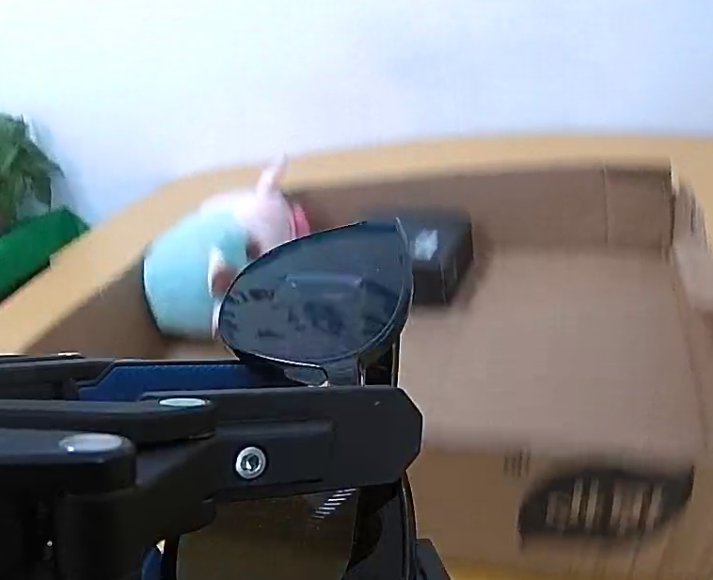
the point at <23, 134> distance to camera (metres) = 1.209
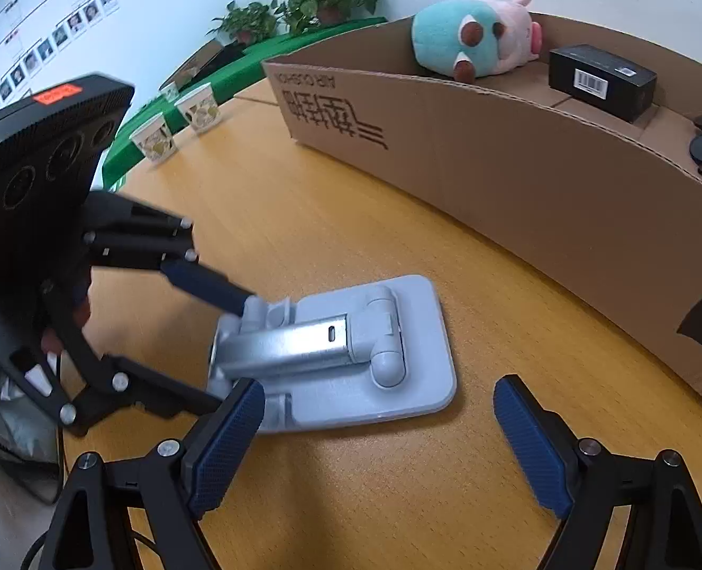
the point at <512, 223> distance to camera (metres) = 0.128
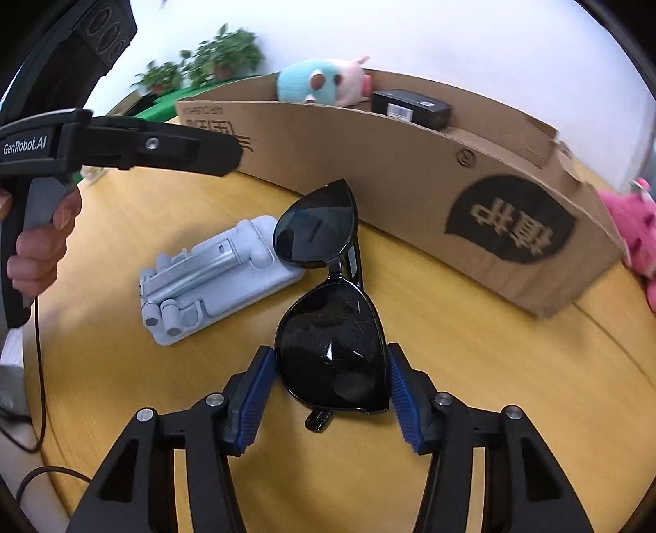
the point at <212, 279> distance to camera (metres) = 0.144
